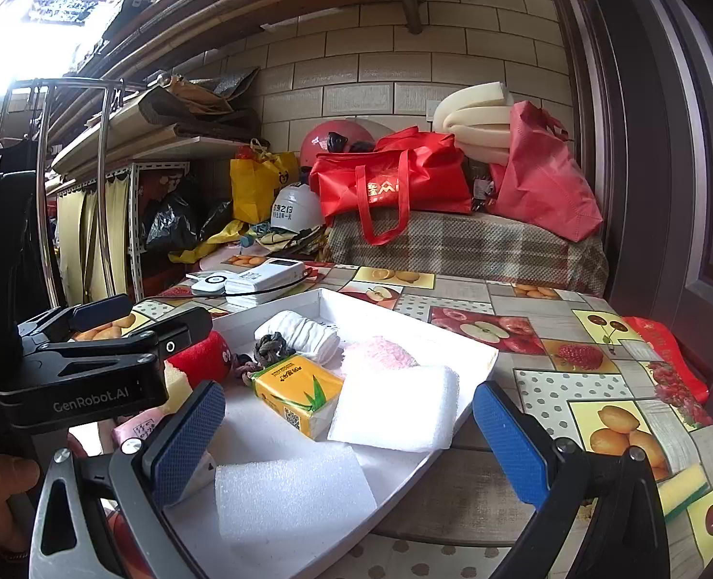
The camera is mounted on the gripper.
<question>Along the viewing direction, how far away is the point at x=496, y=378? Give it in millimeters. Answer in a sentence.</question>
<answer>The camera is separated from the point at x=496, y=378 by 277 millimetres.</answer>
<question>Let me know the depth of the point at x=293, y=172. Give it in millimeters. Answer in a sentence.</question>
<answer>Measured from the camera, the point at x=293, y=172 is 977 millimetres away.</answer>
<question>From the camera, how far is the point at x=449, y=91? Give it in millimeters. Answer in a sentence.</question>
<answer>Along the camera's viewing axis, the point at x=449, y=91 is 854 millimetres out.</answer>
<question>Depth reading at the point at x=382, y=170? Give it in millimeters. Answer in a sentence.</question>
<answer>Measured from the camera, the point at x=382, y=170 is 700 millimetres away.</answer>
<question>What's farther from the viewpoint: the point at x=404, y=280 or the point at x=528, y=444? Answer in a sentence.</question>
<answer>Between the point at x=528, y=444 and the point at x=404, y=280, the one that lies farther from the camera is the point at x=404, y=280.</answer>
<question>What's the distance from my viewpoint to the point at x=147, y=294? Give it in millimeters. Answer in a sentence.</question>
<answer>The depth of the point at x=147, y=294 is 966 millimetres.</answer>
